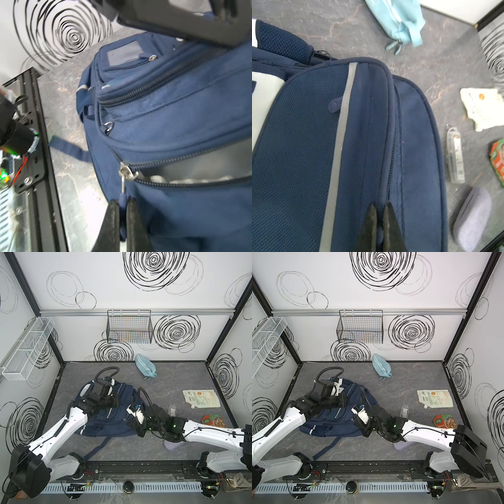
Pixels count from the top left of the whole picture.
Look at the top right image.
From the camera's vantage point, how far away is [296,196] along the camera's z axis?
0.151 m

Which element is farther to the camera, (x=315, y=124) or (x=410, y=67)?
(x=410, y=67)

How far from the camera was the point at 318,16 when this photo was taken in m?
0.315

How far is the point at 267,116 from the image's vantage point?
7.14 inches

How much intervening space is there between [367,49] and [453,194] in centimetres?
41.3

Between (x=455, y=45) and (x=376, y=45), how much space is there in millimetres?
338

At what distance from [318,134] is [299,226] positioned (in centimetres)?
8.9

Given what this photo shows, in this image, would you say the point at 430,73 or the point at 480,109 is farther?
the point at 480,109

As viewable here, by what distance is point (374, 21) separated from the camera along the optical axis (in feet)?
1.253

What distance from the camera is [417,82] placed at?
15.70 inches

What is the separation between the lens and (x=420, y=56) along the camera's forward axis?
42.7cm

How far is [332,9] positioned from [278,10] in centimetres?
11.1

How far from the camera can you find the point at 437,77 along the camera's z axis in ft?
1.434

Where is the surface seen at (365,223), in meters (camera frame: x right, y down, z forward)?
(-0.006, 0.047, 0.071)

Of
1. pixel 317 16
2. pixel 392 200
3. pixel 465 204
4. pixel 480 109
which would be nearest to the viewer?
pixel 392 200

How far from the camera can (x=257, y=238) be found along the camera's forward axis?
13.4cm

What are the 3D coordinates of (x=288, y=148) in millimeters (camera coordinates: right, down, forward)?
(-106, 25, 168)

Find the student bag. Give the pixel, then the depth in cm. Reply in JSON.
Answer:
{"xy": [302, 153], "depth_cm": 16.7}
